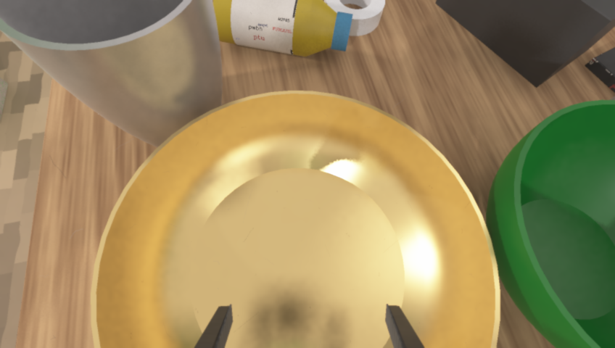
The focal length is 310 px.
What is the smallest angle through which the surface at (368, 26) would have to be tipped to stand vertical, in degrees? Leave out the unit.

0

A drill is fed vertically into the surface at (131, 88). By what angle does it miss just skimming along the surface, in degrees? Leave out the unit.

3

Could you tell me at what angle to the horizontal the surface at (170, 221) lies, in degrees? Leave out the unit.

52

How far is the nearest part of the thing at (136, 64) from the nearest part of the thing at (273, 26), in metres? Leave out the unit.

0.033

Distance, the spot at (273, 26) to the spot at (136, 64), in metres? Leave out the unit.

0.138

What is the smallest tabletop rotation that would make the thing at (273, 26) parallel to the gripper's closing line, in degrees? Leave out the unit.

10

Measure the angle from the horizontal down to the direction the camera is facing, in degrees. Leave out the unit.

66

